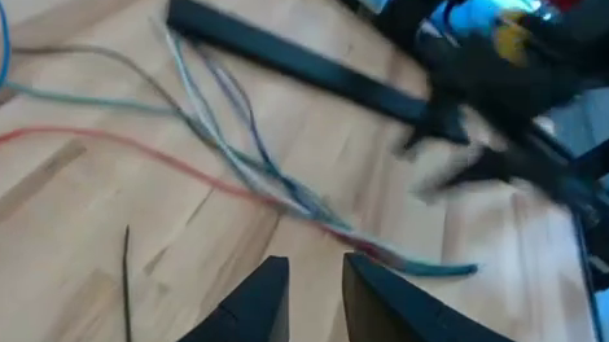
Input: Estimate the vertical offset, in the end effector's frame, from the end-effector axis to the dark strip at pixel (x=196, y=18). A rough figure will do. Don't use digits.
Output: up by eight centimetres
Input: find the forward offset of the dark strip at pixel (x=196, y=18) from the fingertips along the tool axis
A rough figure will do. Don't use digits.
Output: thirty-three centimetres
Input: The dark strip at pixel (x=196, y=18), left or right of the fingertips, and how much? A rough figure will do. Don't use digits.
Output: left by nine centimetres
